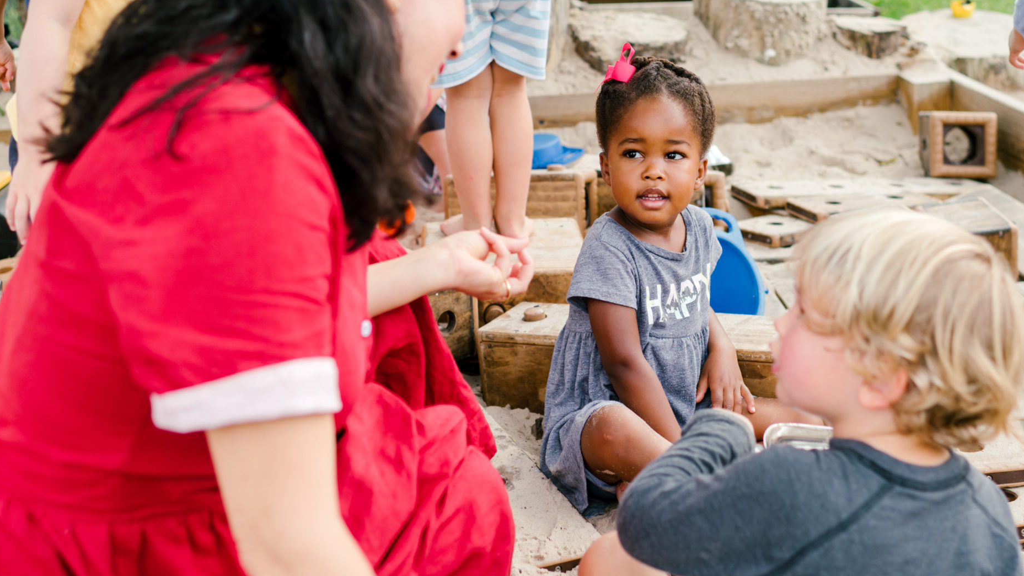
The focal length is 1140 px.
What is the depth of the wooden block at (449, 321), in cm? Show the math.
Opposite edges: (448, 290), (472, 358)
Real size ≈ 18.4 cm
Size in pixels = √((472 - 448)² + (358 - 290)²) = 72 px
Distance from the camera = focal length · real size / size in pixels = 1140 · 18.4 / 72 = 291.3 cm
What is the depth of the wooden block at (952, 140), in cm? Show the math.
Opposite edges: (919, 144), (996, 144)
Real size ≈ 29.3 cm
Size in pixels = 996 - 919 = 77 px
Distance from the camera = focal length · real size / size in pixels = 1140 · 29.3 / 77 = 433.8 cm
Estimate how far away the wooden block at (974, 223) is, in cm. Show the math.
Opposite edges: (916, 206), (1016, 280)
Real size ≈ 37.3 cm
Size in pixels = √((1016 - 916)² + (280 - 206)²) = 124 px
Distance from the camera = focal length · real size / size in pixels = 1140 · 37.3 / 124 = 342.9 cm
